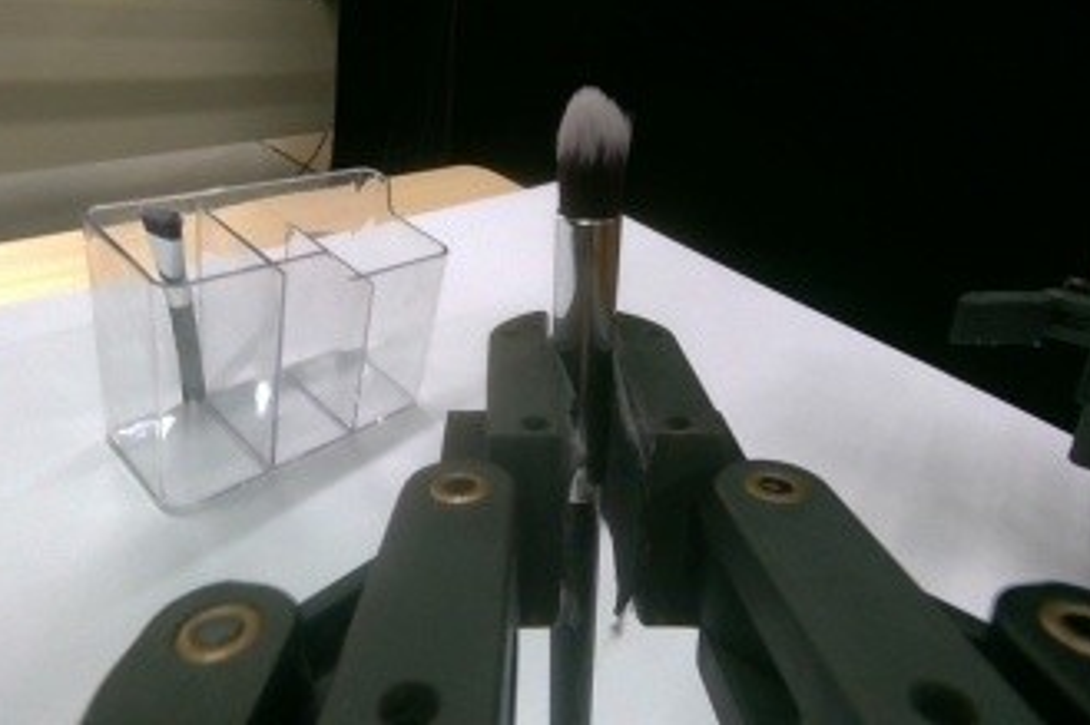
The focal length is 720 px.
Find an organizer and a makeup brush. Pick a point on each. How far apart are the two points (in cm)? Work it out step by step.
Organizer: pixel (309, 286), depth ≈ 25.7 cm
Makeup brush: pixel (163, 220), depth ≈ 19.0 cm
Difference across the image ≈ 2.4 cm
Depth difference = 25.7 - 19.0 = 6.7 cm
Total distance = sqrt(difference across the image^2 + depth difference^2) = sqrt(2.4^2 + 6.7^2) = 7.1 cm
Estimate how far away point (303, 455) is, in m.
0.304
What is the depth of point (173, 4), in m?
1.383
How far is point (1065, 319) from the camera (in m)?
0.319
